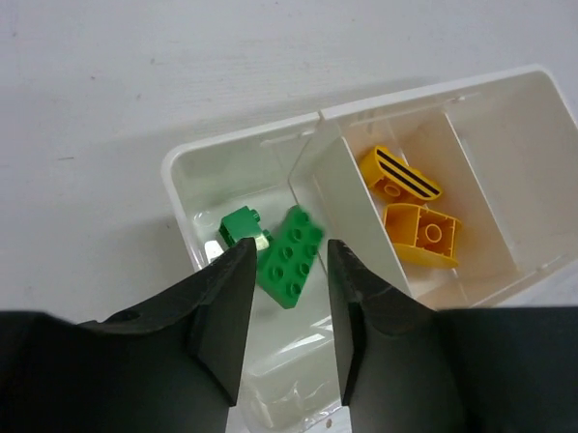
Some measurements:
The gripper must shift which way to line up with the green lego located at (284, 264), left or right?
left

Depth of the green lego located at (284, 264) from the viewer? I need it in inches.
9

